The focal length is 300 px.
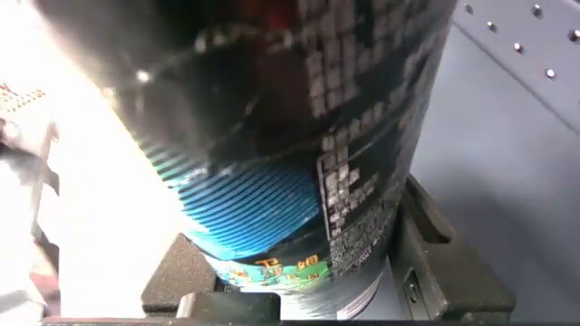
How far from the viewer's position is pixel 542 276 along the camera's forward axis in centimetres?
13.7

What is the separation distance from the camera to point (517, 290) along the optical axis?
0.138m

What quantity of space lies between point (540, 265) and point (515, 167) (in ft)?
0.166

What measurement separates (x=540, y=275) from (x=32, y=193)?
1.589ft

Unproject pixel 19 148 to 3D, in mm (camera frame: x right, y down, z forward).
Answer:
(-363, -19, 399)

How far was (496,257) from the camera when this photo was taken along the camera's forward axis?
146 millimetres

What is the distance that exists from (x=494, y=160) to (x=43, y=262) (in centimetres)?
43.8

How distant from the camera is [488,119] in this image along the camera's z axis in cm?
17.5

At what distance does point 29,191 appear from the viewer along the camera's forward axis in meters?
0.363

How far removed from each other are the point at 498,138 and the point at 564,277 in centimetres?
7.5

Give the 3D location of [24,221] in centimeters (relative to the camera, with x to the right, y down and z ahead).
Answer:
(-30.4, 6.8, 34.1)

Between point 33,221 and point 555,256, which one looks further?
point 33,221

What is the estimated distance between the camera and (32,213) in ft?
1.133

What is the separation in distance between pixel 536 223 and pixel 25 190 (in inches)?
19.53

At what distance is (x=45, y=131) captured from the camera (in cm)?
42.1

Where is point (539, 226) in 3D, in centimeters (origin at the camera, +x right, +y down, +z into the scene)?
(12.3, 3.2, 14.5)

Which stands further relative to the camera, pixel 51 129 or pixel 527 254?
pixel 51 129

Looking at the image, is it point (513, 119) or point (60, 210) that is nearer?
point (513, 119)

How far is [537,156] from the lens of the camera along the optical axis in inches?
6.21

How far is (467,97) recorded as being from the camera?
187mm

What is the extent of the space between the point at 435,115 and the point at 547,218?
80mm
